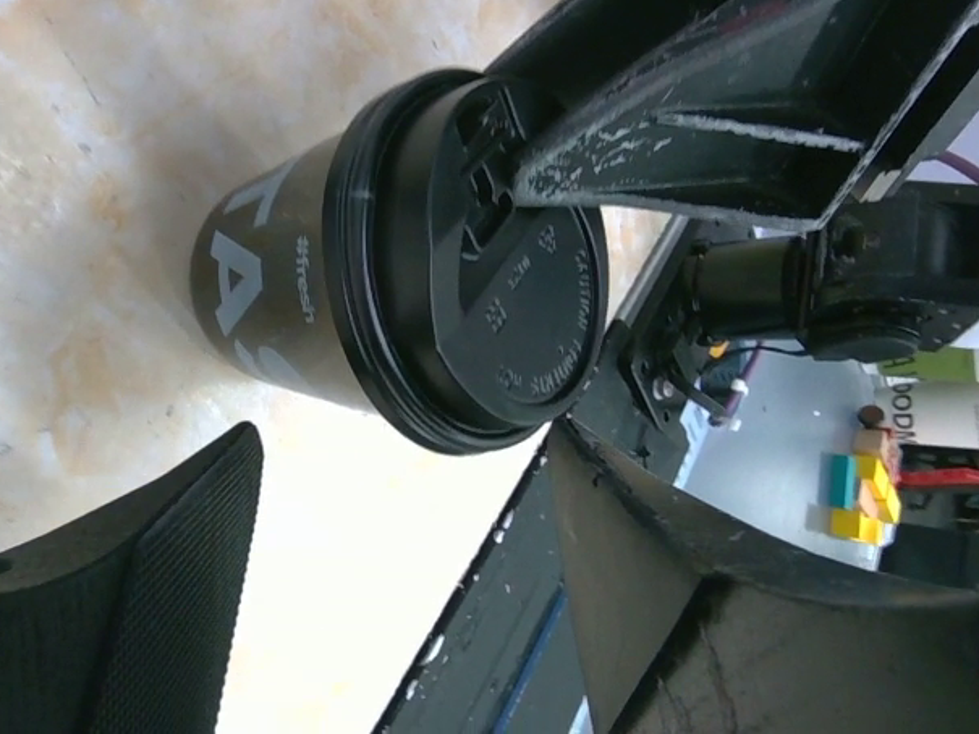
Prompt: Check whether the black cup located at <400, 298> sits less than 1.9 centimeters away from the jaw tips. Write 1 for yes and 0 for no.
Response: 0

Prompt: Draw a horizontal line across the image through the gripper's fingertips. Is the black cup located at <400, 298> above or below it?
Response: above

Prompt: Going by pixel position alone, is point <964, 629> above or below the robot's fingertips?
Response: below

